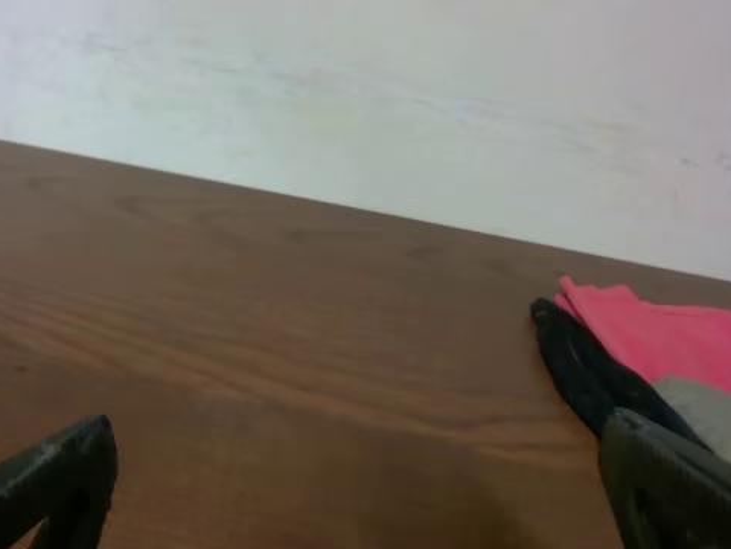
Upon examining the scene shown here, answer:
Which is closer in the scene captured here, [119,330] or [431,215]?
[119,330]

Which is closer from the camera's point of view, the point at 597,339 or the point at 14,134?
the point at 597,339

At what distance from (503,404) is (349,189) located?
34.3cm

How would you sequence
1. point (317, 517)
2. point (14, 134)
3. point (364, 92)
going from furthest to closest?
1. point (14, 134)
2. point (364, 92)
3. point (317, 517)

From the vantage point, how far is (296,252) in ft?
1.649

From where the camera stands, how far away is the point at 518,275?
1.757 feet

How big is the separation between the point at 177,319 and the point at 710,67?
0.555 metres

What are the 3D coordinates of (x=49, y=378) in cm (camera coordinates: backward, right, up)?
(-31.1, -20.4, -6.7)

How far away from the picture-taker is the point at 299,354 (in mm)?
370

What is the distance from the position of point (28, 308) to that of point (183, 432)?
0.176 m

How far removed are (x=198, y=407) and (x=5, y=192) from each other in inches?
15.22

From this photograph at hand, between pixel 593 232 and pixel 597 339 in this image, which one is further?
pixel 593 232

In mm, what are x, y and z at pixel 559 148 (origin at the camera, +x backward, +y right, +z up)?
(-552, 215, 140)

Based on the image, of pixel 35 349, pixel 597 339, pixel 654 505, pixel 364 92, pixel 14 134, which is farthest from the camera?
pixel 14 134

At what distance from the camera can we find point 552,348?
0.406m

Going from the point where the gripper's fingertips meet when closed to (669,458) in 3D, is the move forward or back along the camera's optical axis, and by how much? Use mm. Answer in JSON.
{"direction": "back", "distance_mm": 18}

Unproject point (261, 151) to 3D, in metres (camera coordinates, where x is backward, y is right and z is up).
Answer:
(-0.605, -0.129, 0.151)

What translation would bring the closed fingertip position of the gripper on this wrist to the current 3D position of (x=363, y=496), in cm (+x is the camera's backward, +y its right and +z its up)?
(-18.3, 0.1, -9.0)

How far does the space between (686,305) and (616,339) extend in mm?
144

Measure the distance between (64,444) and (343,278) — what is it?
396 millimetres

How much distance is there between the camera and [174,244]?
1.564 feet

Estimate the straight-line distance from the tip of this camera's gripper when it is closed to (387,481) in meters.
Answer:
0.212

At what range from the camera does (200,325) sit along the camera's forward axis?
1.245ft

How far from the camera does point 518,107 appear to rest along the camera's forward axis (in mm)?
538

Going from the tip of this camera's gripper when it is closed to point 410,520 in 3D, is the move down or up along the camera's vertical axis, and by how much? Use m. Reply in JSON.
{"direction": "down", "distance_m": 0.100}

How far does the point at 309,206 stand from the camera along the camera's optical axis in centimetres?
60.7

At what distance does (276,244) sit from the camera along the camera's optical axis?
0.509 m
